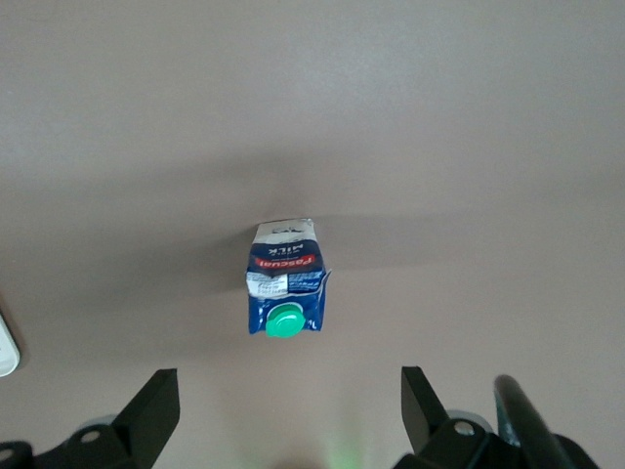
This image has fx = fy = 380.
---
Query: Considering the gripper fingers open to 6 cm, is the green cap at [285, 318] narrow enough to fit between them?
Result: yes
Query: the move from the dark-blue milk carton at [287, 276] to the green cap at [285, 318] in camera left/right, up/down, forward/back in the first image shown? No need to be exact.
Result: 0 cm left, 4 cm down, 0 cm forward
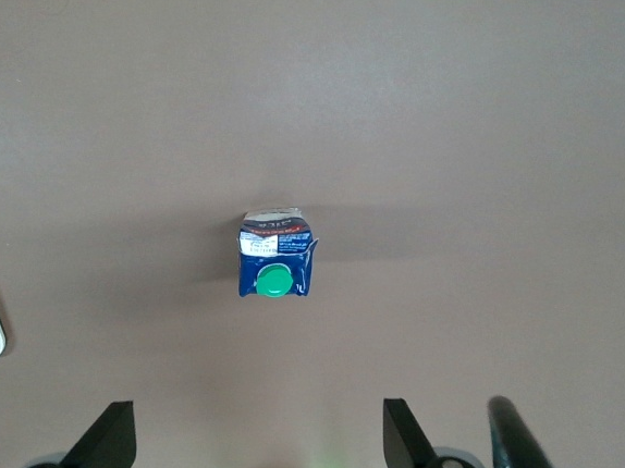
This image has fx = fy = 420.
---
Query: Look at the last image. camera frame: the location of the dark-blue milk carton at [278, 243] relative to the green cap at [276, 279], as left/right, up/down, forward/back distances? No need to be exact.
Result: 0 cm right, 3 cm up, 0 cm back
